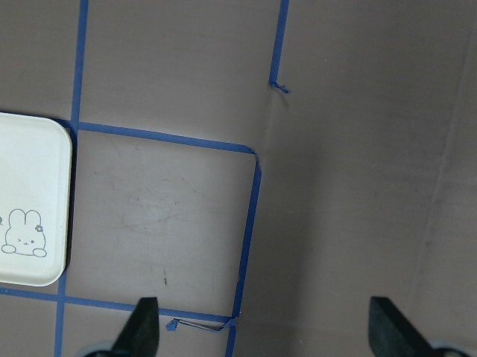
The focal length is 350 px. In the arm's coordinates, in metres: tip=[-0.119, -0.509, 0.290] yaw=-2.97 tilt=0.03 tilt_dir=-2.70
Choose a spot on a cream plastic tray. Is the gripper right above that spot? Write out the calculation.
Cream plastic tray: at (35, 144)
Where the gripper would land: (245, 199)
Offset right in the image ≈ -0.266 m
Offset up in the image ≈ 0.080 m
Image right, in the arm's axes = (cos(yaw), sin(yaw)) = (cos(-2.97), sin(-2.97)) = (-0.985, -0.171)
Image up, in the arm's axes = (-sin(yaw), cos(yaw)) = (0.171, -0.985)
Move = offset right × image right + offset up × image up = -0.266 × (-0.985, -0.171) + 0.080 × (0.171, -0.985) = (0.276, -0.033) m
Target = tip + move = (-0.119, -0.509) + (0.276, -0.033) = (0.157, -0.542) m
Distance to move = √(0.276² + (-0.033)²) = 0.278 m
Lined up (within 0.02 m)? 0.278 ≥ 0.02, so no
